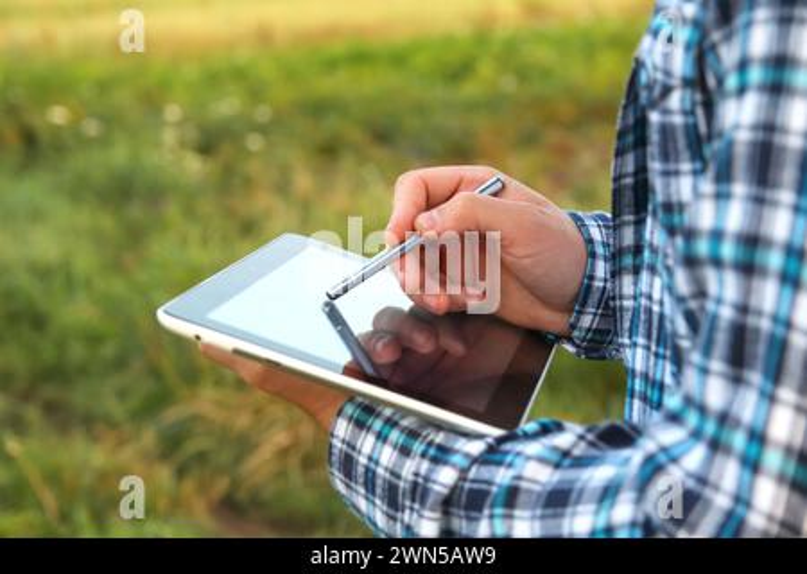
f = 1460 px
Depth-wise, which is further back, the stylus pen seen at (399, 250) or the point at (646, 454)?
The stylus pen seen at (399, 250)
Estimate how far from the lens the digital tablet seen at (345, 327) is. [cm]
90.2 cm
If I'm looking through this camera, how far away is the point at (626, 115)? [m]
0.799 m
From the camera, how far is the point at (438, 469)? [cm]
76.6 cm
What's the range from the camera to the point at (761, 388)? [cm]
66.8 cm
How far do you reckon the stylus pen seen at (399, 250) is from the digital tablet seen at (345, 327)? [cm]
5.8 cm
